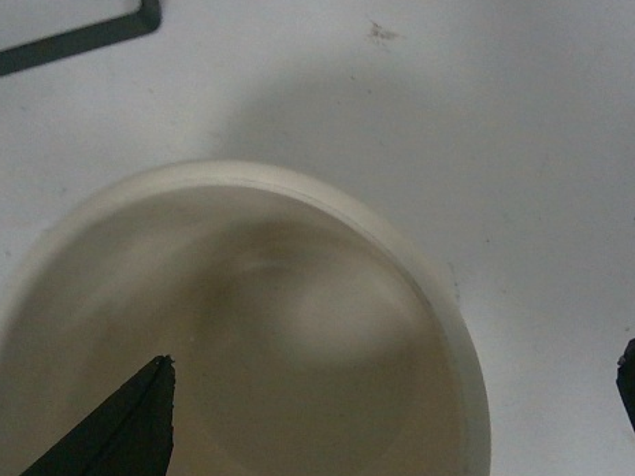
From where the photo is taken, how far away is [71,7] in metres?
0.199

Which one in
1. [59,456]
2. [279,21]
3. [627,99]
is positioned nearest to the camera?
[59,456]

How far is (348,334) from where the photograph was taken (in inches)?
6.79

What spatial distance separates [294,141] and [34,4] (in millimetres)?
112

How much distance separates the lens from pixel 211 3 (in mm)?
195

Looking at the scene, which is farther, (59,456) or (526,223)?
(526,223)

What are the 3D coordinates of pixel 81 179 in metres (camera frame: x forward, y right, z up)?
(0.195, -0.084, 0.021)

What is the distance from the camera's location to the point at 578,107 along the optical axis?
0.564 ft

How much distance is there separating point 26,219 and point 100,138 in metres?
0.040

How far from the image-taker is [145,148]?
0.633 feet

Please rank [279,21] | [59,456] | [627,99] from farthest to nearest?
[279,21] → [627,99] → [59,456]

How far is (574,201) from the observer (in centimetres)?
16.9

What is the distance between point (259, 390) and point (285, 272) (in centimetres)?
3.8

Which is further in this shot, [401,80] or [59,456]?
[401,80]

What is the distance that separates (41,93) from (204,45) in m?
0.064

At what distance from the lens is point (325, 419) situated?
16.9 cm

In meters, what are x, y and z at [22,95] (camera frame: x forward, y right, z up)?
(0.203, -0.110, 0.053)

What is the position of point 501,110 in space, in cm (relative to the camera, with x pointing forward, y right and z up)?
(17.5, 6.0, 4.2)

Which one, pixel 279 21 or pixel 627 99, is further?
pixel 279 21

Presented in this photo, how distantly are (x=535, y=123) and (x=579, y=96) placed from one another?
16mm

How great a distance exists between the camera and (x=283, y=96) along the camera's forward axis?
18.7cm

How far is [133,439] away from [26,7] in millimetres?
183

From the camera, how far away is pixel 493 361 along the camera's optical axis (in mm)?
168
